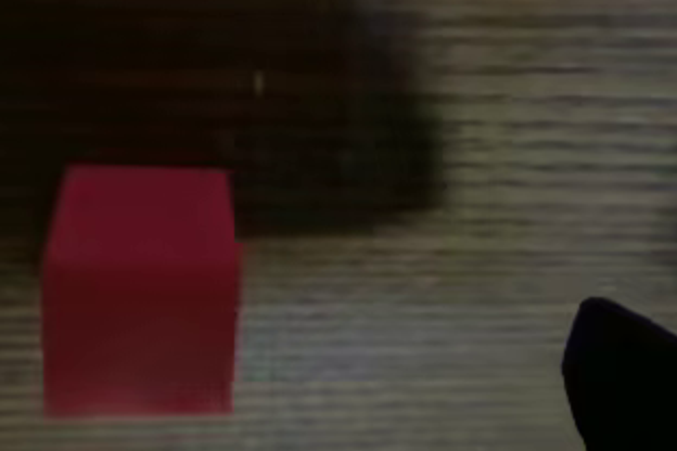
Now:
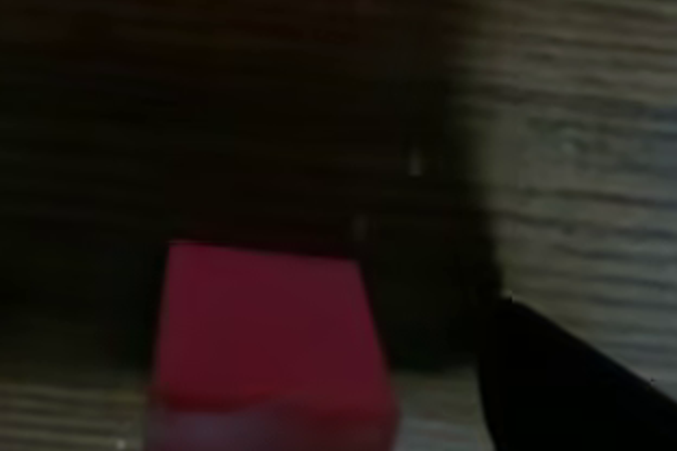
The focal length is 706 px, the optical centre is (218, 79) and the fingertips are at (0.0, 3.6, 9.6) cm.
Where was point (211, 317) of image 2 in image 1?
[97, 211]
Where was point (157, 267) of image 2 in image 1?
[54, 186]
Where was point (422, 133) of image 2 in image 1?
[272, 57]
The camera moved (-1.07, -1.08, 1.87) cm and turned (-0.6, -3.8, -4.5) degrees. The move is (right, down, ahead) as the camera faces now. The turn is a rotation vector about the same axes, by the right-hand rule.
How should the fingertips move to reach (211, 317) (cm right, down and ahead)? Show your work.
Same point in image 1: (97, 211)
Lens distortion: small
With the camera's turn undone = (97, 211) rotated by (0.6, 3.8, 4.5) degrees = (135, 194)
Disparity in y = 194 − 317 = -123 px
Pixels from centre = 194 − 79 = 115 px
Depth = (focal length × move down − pixels from centre × move ahead) / disparity = (706 × (-1.08) − 115 × 1.87) / (-123) = (-762.48 − 215.05) / (-123) = -977.53 / (-123) = 7.9 cm
Right of the camera = (x − centre x) × depth / focal length = (211 − 218) × 7.9 / 706 = -0.1 cm
Down from the camera = (y − centre y) × depth / focal length = (317 − 79) × 7.9 / 706 = 2.7 cm
From the fingertips = (right, down, depth) − fingertips = (-0.1, 2.7, 7.9) − (0.0, 3.6, 9.6) = (-0.1, -0.9, -1.7) cm
Between the fingers? maybe
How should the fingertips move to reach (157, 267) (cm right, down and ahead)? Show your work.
Same point in image 1: (54, 186)
Lens distortion: small
With the camera's turn undone = (54, 186) rotated by (0.6, 3.8, 4.5) degrees = (95, 166)
Disparity in y = 166 − 267 = -101 px
Pixels from centre = 166 − 79 = 87 px
Depth = (focal length × move down − pixels from centre × move ahead) / disparity = (706 × (-1.08) − 87 × 1.87) / (-101) = (-762.48 − 162.69) / (-101) = -925.17 / (-101) = 9.2 cm
Right of the camera = (x − centre x) × depth / focal length = (157 − 218) × 9.2 / 706 = -0.8 cm
Down from the camera = (y − centre y) × depth / focal length = (267 − 79) × 9.2 / 706 = 2.4 cm
From the fingertips = (right, down, depth) − fingertips = (-0.8, 2.4, 9.2) − (0.0, 3.6, 9.6) = (-0.8, -1.2, -0.4) cm
Between the fingers? maybe
